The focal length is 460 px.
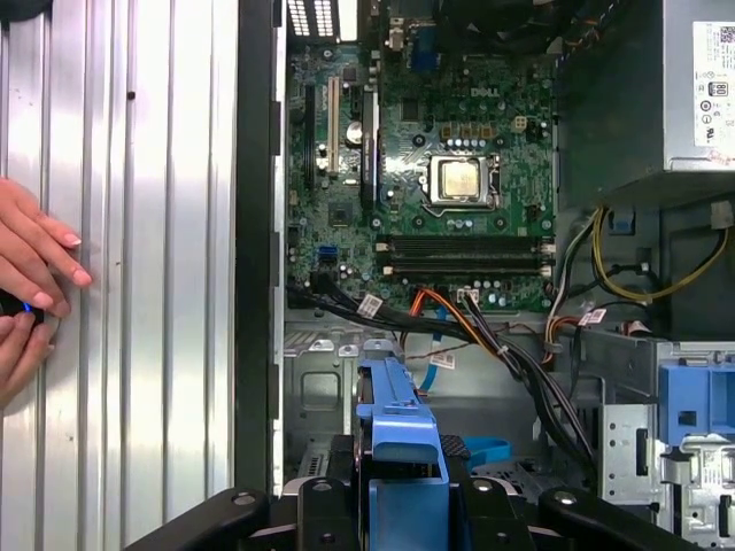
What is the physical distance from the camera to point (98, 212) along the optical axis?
1.413 feet

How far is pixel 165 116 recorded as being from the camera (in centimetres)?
43.5

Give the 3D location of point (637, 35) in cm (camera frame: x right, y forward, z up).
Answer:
(18.7, 30.9, 17.0)

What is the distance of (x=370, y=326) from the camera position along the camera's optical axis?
0.39 metres

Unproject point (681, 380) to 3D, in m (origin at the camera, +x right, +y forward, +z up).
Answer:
(0.186, 0.265, -0.058)

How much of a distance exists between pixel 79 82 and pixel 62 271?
18.5 cm

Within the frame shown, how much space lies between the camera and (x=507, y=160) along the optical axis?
0.42 metres

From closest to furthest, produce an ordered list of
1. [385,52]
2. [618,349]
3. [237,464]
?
[237,464], [618,349], [385,52]

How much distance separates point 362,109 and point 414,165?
69mm

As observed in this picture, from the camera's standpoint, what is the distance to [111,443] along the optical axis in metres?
0.42

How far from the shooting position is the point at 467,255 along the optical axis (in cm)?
41.4

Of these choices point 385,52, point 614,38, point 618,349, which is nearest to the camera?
point 618,349

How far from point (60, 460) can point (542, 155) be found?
21.11 inches

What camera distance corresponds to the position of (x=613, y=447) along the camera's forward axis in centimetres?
27.3

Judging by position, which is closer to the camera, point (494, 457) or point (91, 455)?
point (494, 457)

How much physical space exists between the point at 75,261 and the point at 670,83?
49.0cm

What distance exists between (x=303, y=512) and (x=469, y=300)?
308mm

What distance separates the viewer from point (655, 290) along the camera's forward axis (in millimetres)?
428

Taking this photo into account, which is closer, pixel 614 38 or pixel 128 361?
pixel 614 38

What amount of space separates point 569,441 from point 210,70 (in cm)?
44.7

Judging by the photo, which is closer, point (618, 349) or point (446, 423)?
point (618, 349)

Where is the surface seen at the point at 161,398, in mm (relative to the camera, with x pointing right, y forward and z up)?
(-193, 427, -110)

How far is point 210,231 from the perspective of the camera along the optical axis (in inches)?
17.03
